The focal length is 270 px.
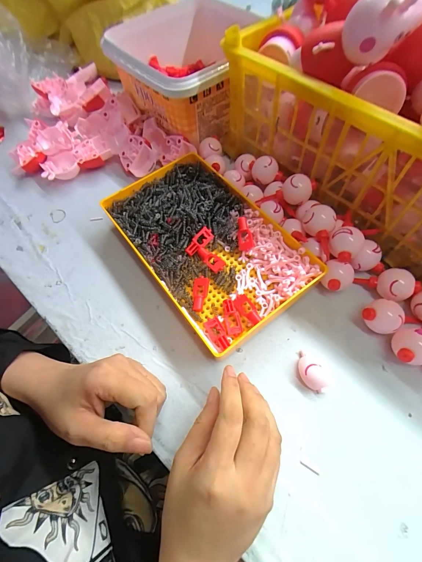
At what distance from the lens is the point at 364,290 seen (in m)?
0.305

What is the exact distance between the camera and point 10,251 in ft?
1.187

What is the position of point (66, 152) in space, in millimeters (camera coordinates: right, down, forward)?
(-225, -202, 420)

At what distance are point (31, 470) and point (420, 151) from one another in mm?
417

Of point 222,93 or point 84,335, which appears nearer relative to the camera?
point 84,335

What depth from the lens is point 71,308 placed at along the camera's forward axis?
0.317 metres

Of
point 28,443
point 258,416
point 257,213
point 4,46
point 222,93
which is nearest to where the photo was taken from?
point 258,416

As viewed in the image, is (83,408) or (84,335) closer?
(83,408)

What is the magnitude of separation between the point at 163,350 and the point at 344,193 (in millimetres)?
280

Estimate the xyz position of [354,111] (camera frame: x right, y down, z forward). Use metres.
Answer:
(0.132, -0.156, 0.246)

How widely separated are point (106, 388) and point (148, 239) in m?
0.172

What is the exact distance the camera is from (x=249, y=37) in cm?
32.2

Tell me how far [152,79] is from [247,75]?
0.398ft

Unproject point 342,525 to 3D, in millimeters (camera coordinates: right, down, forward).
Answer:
(106, 196, 215)

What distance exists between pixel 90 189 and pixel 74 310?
198 mm

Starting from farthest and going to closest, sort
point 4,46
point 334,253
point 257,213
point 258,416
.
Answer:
point 4,46
point 257,213
point 334,253
point 258,416

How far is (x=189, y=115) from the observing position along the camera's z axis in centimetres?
36.8

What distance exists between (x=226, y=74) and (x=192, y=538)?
0.470 meters

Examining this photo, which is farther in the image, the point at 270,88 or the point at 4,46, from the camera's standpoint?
the point at 4,46

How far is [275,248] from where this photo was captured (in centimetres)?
30.7

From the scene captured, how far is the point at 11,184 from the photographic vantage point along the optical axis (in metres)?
0.424

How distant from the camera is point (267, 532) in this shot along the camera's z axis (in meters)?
0.217

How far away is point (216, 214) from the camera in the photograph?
326mm
